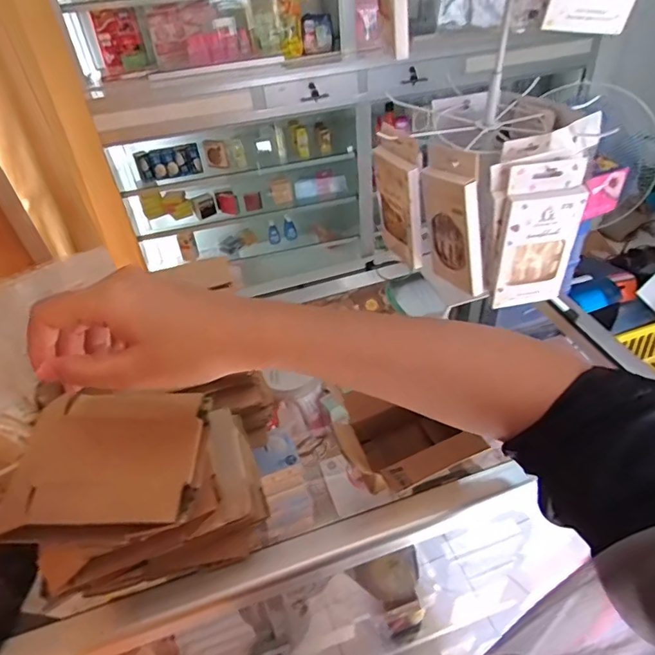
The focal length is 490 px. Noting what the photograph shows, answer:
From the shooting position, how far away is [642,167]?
1618mm

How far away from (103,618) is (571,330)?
56.2 centimetres

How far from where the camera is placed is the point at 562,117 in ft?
1.580

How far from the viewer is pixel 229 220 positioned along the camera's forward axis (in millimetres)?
2005

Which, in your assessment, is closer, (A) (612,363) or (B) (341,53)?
(A) (612,363)

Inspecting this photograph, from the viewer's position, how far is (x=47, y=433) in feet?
1.144

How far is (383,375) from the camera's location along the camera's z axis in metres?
0.315

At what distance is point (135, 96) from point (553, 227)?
169.6 centimetres

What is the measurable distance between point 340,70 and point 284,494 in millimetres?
1593

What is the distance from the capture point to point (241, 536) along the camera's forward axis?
1.318 feet

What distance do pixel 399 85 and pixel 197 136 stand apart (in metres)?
0.761

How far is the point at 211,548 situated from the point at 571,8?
19.97 inches

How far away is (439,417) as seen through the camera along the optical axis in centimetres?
34.3

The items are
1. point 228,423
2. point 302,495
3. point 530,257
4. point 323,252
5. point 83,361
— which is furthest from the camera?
point 323,252

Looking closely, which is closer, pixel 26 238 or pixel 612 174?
pixel 612 174

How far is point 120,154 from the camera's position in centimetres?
195.7

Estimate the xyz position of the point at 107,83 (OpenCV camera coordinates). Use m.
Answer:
(-0.765, -0.845, 1.690)

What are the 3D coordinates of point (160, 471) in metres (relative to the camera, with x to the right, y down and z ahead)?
(-0.113, 0.097, 0.329)

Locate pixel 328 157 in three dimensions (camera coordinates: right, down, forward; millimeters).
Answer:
(4, -680, 1955)

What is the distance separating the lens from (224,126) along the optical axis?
1.763m

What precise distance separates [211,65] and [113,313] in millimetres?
1785

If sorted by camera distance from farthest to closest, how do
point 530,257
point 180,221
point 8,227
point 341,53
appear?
point 180,221, point 341,53, point 8,227, point 530,257

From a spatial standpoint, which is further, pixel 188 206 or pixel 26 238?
pixel 188 206
